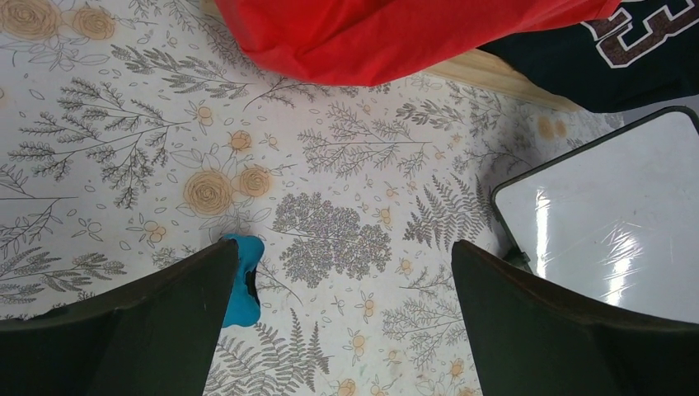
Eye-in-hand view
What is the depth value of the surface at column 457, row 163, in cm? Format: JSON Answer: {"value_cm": 43.8}
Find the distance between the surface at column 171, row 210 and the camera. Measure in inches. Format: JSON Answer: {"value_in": 11.3}
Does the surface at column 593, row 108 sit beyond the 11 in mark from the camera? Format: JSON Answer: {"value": true}
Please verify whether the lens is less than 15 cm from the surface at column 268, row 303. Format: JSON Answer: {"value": false}
